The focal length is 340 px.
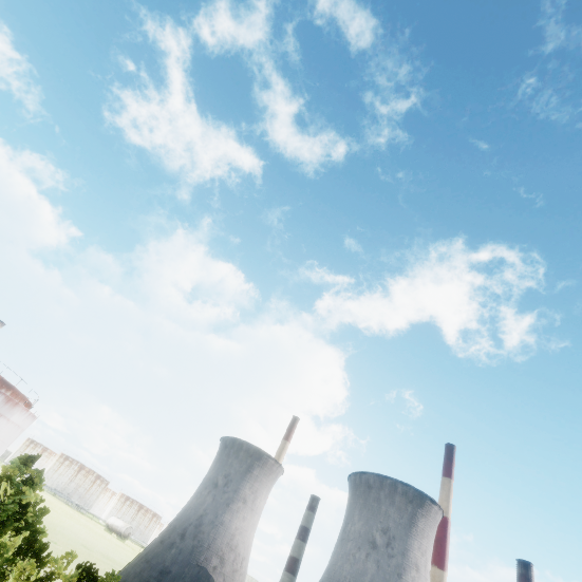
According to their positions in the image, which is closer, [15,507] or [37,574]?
[37,574]

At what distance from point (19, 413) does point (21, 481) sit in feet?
146

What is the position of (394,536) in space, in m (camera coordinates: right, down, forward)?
(23.47, 55.45, 75.80)

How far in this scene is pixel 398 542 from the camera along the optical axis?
75.0 m

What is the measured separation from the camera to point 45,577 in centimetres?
2079

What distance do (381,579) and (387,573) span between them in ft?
5.54

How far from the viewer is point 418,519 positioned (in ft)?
259

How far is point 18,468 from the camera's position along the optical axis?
26.7m

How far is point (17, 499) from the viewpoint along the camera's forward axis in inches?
1026

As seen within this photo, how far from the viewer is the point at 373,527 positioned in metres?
77.8

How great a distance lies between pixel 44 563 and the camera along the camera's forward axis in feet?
68.4

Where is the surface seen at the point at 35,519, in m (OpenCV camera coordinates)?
(-24.43, 21.92, 32.30)

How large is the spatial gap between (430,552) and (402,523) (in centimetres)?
986

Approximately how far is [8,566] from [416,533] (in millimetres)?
82834

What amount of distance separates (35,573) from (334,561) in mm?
77554

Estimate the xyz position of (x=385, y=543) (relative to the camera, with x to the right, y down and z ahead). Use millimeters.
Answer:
(21063, 56413, 74860)

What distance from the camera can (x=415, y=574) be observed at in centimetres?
7219

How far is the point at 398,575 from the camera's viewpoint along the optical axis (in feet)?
232

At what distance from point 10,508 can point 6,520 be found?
3.32 feet
